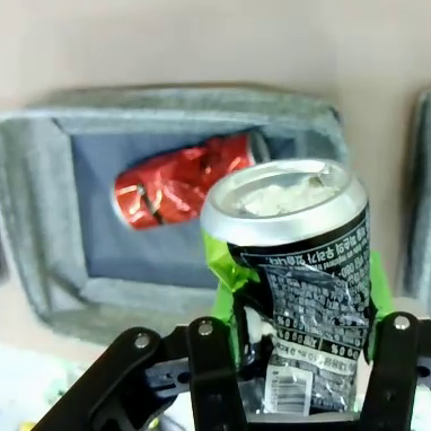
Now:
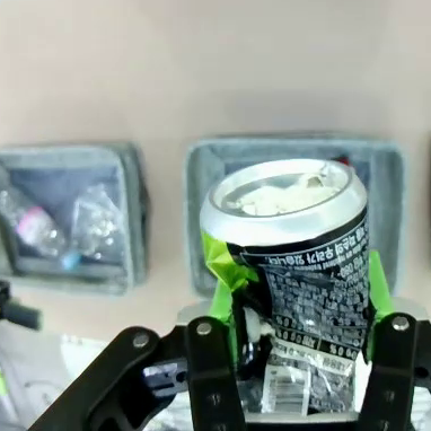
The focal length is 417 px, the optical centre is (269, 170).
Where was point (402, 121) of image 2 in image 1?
[359, 68]
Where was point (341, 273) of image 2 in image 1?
moved
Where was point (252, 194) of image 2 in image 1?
moved
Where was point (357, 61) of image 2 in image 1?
out of view
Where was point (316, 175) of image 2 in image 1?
moved
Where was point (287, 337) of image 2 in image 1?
moved
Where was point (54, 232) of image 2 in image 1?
out of view
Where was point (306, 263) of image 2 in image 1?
moved
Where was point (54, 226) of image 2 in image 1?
out of view
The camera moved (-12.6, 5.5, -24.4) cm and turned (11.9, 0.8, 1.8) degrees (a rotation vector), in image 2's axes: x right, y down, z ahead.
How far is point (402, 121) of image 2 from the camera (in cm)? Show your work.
In image 1: (359, 68)
Lens distortion: too large to triangulate
Estimated depth ≈ 57.6 cm
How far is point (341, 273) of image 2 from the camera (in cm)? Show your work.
In image 1: it moved, so can't triangulate
Estimated depth ≈ 10.8 cm
